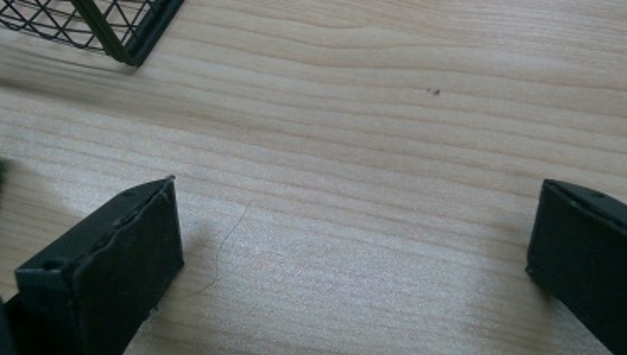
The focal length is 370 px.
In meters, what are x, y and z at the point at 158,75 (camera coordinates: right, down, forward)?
(-0.053, -0.035, 0.125)

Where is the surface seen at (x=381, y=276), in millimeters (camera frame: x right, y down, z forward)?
(17, 25, 95)

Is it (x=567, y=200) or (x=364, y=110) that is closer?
(x=567, y=200)

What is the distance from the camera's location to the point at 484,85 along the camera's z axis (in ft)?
0.394

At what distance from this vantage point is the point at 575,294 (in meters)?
0.072

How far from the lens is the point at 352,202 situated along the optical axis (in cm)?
10.4

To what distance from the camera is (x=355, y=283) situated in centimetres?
9.4

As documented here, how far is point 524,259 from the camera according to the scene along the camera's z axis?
0.313 feet

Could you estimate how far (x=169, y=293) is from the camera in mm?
94

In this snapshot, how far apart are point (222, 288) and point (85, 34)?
0.354ft

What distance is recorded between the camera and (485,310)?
9.0cm

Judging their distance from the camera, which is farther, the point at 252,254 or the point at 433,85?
the point at 433,85

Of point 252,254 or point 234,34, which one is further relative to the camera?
point 234,34

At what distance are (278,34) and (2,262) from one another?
0.107 m

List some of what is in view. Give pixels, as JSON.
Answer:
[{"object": "black wire basket", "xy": [92, 9]}]

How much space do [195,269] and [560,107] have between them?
0.399 ft

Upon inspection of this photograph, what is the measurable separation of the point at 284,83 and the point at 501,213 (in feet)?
0.254

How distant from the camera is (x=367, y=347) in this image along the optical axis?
3.45 inches
